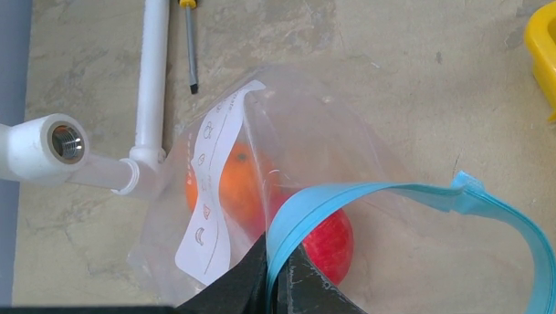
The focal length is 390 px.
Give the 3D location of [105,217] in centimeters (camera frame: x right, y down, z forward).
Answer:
(-17.8, 6.3, 41.4)

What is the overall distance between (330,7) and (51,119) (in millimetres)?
256

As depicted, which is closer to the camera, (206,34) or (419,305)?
(419,305)

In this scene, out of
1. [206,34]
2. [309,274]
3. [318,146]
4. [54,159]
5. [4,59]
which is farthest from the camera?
[4,59]

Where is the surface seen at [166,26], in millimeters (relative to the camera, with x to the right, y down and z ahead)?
(-117, -137, 424)

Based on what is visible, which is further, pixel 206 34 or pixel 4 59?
pixel 4 59

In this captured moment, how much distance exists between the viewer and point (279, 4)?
15.58 inches

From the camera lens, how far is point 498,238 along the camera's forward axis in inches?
10.94

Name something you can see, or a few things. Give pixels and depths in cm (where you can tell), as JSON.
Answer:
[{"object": "orange fruit", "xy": [235, 186]}, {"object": "clear zip-top bag", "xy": [309, 143]}, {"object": "screwdriver", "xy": [187, 20], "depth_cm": 42.5}, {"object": "red fruit", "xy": [330, 239]}]

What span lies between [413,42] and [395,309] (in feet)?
0.733

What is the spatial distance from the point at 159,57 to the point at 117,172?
0.137 metres

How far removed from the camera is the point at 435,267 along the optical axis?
0.949ft

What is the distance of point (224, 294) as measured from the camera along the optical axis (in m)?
0.083

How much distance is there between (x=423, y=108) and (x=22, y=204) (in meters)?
0.447

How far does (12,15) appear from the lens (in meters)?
0.536

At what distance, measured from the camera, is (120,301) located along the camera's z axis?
38.4 centimetres

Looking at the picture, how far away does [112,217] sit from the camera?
0.410 metres

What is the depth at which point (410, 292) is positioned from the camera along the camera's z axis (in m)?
0.292
